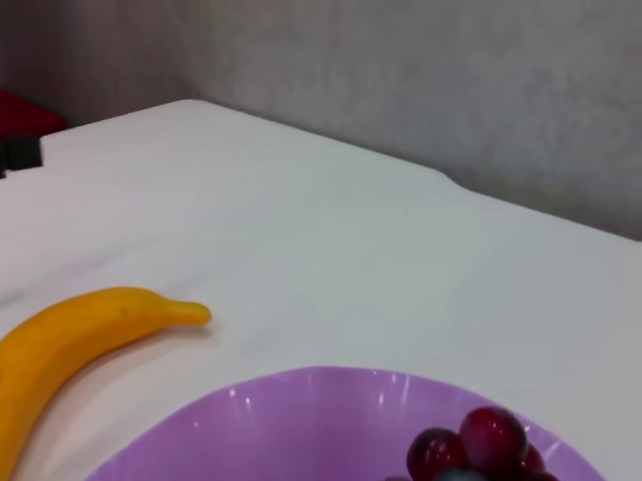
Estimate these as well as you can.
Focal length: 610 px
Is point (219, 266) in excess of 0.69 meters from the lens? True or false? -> false
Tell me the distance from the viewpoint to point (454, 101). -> 0.616 meters
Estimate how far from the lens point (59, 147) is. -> 0.696 meters
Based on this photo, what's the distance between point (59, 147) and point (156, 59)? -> 0.279 meters
